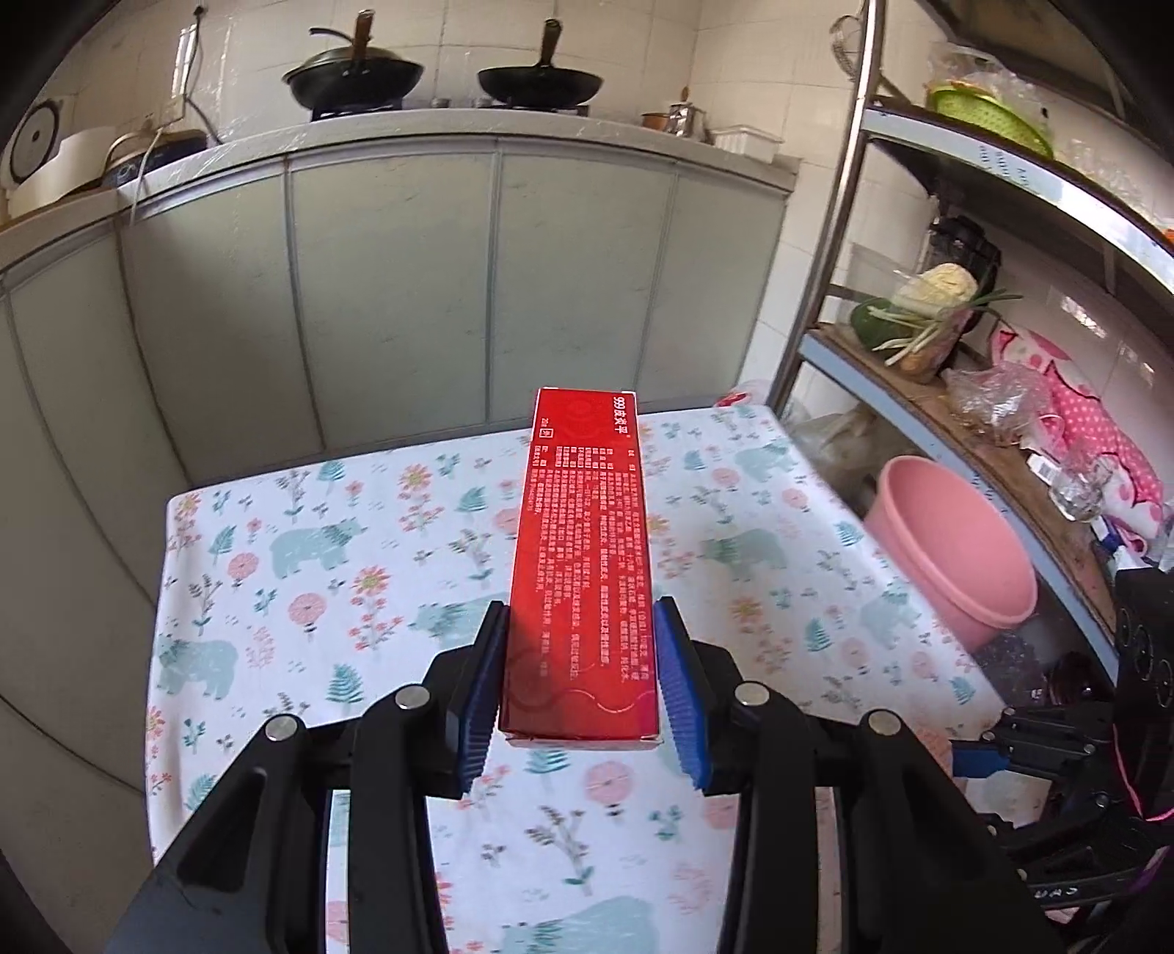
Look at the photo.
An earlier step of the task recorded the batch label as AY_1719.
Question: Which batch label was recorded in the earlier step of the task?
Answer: The batch label recorded in the earlier step was AY_1719.

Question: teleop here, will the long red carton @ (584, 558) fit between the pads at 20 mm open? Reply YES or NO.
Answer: NO

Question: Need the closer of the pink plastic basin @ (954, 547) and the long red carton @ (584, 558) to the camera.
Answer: Closer: the long red carton

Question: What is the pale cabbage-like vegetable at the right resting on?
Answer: It is resting on a shelf of the metal rack.

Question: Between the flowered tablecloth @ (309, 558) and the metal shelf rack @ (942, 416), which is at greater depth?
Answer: The metal shelf rack.

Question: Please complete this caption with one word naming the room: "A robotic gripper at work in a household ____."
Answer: Kitchen

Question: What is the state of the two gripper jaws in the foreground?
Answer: Closed around a red box

